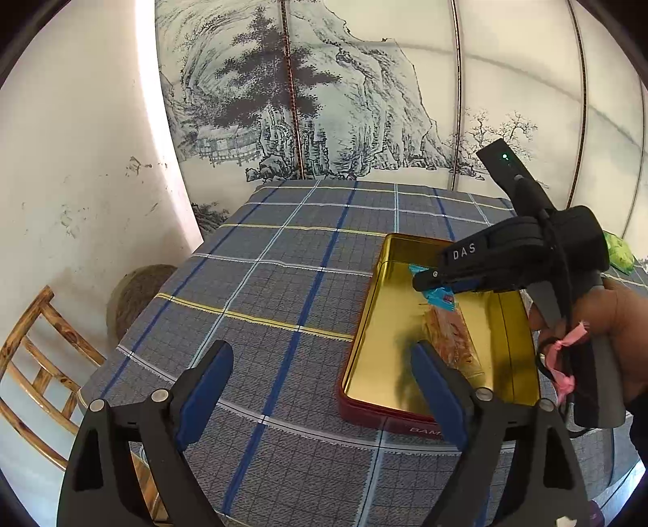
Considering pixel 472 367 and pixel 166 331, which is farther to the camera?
pixel 166 331

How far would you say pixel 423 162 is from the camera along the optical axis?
2.184 feet

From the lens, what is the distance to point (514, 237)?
0.11 metres

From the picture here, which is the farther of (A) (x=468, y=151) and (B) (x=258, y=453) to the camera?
(A) (x=468, y=151)

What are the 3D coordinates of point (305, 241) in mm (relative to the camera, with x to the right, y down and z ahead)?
(-28, -56, 412)

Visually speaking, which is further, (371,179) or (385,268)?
(371,179)

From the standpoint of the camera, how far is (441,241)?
304 mm

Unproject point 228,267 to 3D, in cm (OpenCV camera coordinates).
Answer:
(-14.8, -1.2, 37.3)

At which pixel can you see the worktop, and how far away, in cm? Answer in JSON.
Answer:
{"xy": [259, 292], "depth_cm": 32.3}

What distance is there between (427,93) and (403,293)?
0.61 metres

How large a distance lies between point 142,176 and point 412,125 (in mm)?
940

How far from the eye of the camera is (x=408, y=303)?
11.46 inches

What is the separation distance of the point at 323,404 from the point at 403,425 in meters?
0.08

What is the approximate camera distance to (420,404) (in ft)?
0.64

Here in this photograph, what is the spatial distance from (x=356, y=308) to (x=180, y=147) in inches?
34.75

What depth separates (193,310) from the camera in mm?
304

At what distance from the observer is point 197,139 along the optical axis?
27.73 inches

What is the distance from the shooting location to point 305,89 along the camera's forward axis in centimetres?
57.3
